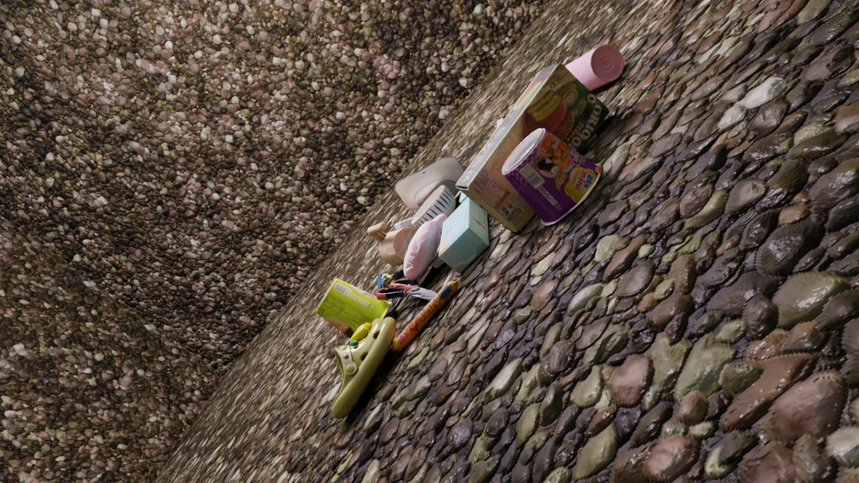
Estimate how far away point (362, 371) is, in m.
0.980
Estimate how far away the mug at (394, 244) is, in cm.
141.9
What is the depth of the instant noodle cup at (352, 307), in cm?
122.3
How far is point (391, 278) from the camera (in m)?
1.418
